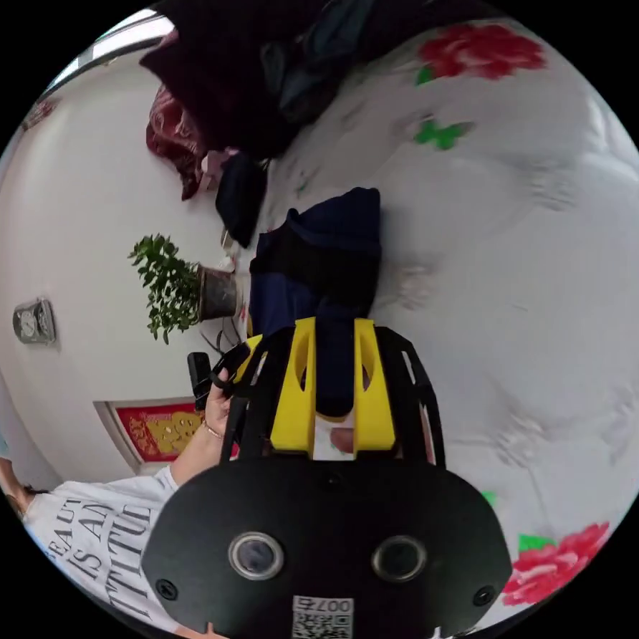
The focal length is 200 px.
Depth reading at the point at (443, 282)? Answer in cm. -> 15.2
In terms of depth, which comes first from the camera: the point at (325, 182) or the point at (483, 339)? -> point at (483, 339)
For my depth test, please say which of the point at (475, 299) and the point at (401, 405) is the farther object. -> point at (475, 299)
